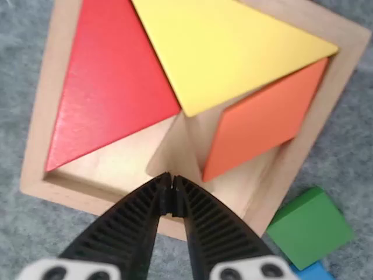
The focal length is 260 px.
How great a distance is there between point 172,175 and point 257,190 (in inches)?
1.77

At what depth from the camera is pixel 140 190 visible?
0.107m

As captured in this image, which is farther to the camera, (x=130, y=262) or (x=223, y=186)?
(x=223, y=186)

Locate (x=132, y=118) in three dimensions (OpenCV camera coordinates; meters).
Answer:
(-0.026, -0.009, 0.115)

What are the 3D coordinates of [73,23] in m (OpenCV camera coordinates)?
(-0.047, -0.046, 0.104)

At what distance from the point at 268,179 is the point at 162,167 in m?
0.053

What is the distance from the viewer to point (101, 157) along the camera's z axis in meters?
0.130

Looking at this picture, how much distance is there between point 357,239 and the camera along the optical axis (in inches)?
5.96

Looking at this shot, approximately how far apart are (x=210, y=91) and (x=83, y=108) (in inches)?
2.17

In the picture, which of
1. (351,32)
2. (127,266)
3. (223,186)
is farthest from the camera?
(223,186)

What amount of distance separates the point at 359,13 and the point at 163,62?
0.087 metres

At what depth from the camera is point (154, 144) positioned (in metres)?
0.128

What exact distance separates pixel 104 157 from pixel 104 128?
20 mm

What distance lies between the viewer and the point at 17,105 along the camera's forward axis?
4.78 inches

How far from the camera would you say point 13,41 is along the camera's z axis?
0.112 metres

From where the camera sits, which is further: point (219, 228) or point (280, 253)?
point (280, 253)

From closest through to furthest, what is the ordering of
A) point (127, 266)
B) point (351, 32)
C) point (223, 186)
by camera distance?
point (127, 266) → point (351, 32) → point (223, 186)

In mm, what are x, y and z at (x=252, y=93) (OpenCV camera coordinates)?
(27, -21, 119)

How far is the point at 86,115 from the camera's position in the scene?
11.4 centimetres

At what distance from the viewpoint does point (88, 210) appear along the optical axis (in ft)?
0.429

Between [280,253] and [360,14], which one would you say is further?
[280,253]

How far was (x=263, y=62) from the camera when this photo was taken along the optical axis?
0.111 metres

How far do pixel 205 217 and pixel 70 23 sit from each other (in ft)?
0.299
